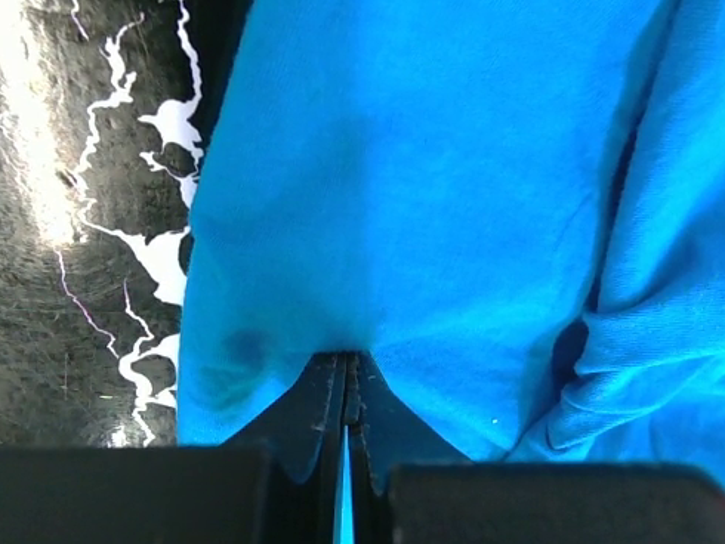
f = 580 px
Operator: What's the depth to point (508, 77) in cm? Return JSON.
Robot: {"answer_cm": 11.6}
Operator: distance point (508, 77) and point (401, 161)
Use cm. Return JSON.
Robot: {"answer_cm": 2.7}
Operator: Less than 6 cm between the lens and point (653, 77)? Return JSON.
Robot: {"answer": false}
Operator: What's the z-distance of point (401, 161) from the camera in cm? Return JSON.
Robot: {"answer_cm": 11.9}
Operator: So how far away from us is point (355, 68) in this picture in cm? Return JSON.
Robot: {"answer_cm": 10.5}
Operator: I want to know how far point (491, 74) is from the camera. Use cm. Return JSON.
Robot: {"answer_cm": 11.5}
